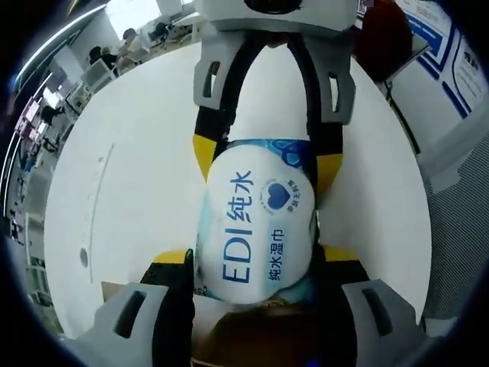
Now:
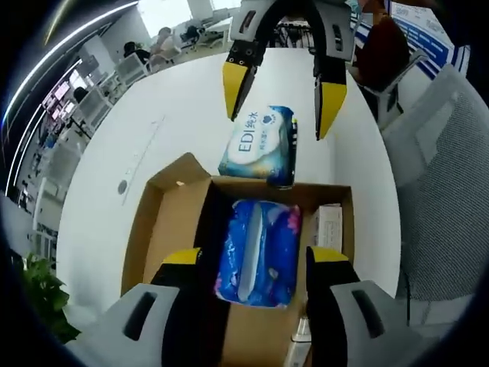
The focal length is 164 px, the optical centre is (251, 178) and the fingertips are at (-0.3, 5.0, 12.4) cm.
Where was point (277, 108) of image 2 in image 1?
[292, 153]
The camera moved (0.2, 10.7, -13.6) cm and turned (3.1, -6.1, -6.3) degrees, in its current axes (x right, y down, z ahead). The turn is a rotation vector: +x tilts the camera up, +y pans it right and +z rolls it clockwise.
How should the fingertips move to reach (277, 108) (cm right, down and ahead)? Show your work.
Match in image 1: (292, 153)
Lens distortion: too large to triangulate
Depth by eye: about 25.3 cm
Right of the camera: about 4.5 cm
Down from the camera: about -11.6 cm
Offset = (right, down, depth) - fingertips = (4.5, -11.6, 25.3) - (-0.3, 5.0, 12.4) = (4.8, -16.6, 12.9) cm
Between the fingers? no
